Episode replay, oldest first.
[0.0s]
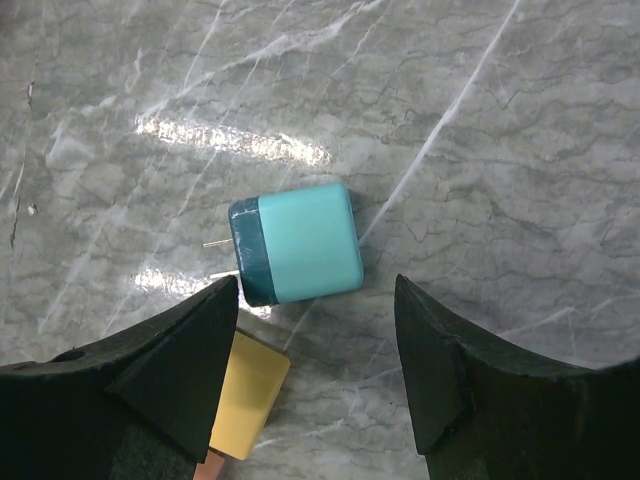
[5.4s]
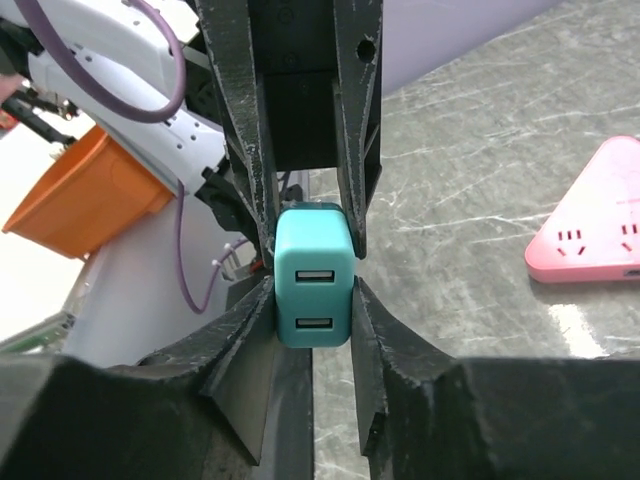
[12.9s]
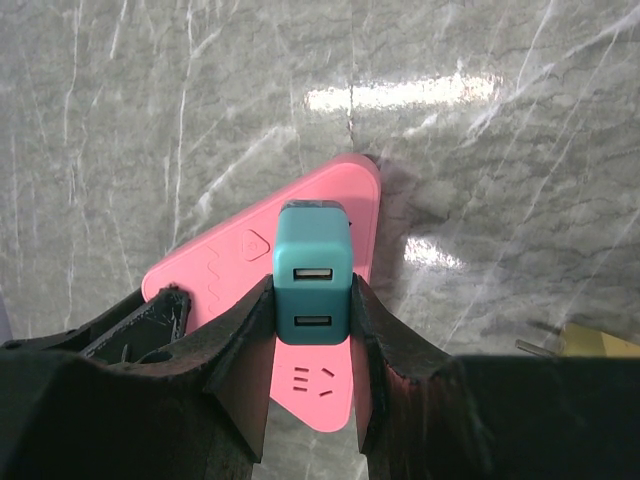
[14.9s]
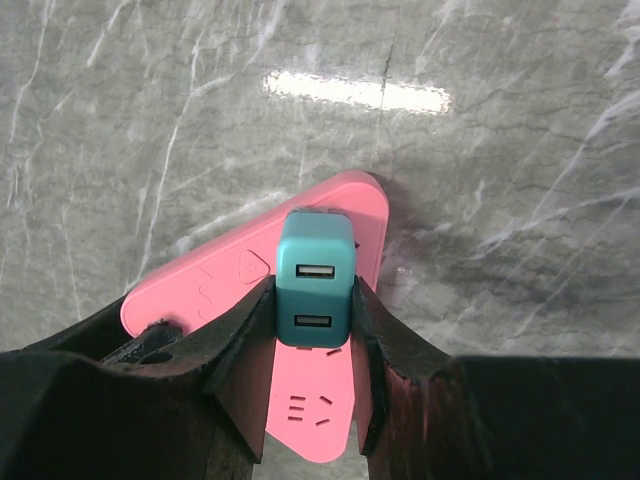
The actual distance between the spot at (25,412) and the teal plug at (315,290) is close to 10.0 centimeters.
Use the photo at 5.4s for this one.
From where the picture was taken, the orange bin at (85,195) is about 77.0 centimeters away.
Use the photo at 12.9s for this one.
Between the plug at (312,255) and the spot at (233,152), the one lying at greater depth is the spot at (233,152).
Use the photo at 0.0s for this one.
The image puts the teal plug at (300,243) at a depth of 14.2 centimeters.
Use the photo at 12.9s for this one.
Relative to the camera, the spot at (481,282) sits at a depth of 18.8 centimeters.
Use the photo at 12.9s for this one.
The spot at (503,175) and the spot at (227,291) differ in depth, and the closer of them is the spot at (503,175).
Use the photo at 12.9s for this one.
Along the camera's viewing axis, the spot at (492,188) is 17.5 centimeters out.
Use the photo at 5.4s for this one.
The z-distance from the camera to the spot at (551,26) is 54.8 centimeters.
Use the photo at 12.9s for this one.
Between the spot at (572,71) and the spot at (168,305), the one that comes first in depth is the spot at (572,71).
